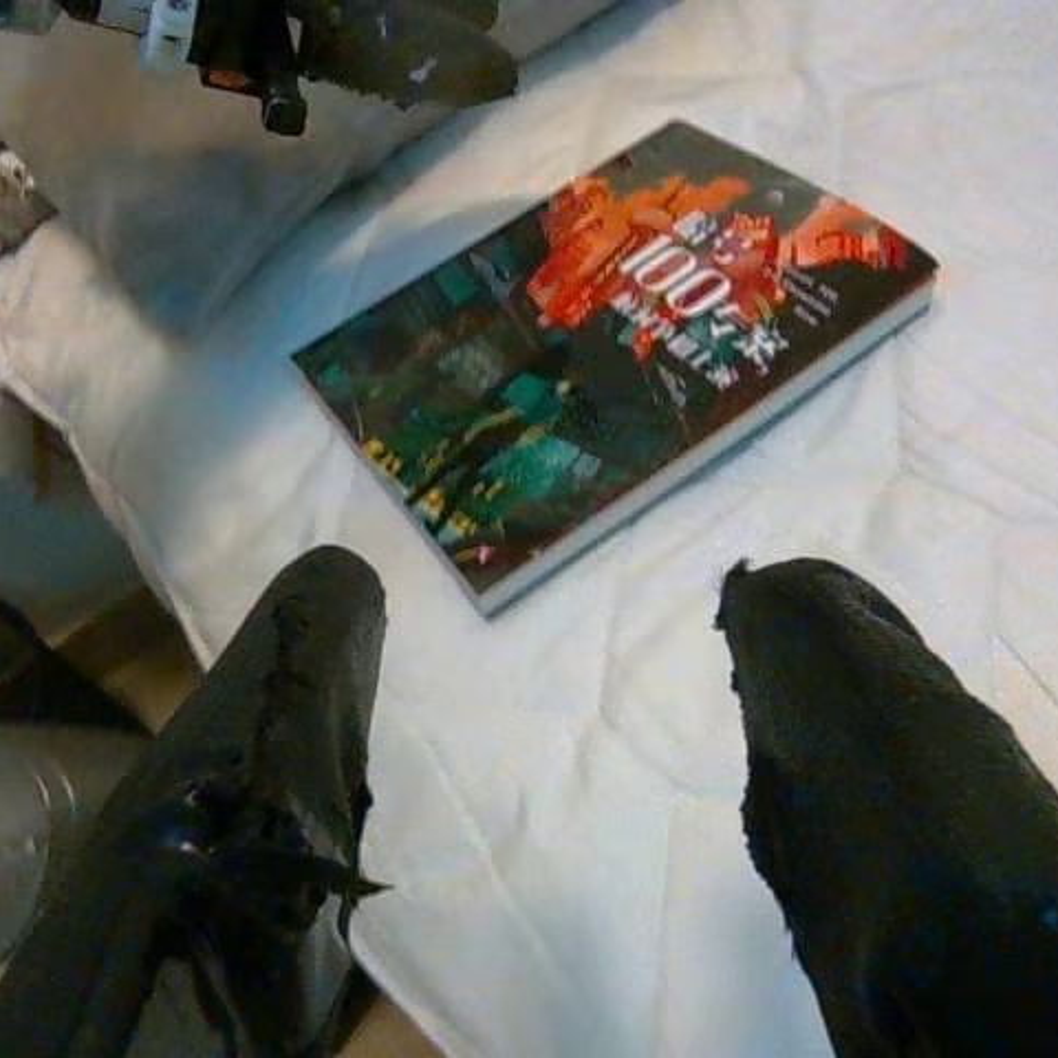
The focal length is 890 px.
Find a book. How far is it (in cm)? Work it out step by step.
Position in the image: (583, 358)
Edge pixels: (388, 487), (821, 188)
Size in the image = sqrt((821 - 388)^2 + (487 - 188)^2) = 526 px
Actual size: about 21.2 cm
Depth = focal length * actual size / size in the image = 890 * 21.2 / 526 = 35.9 cm
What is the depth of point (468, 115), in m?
0.447
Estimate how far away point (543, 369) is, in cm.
34.2
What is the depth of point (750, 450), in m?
0.317
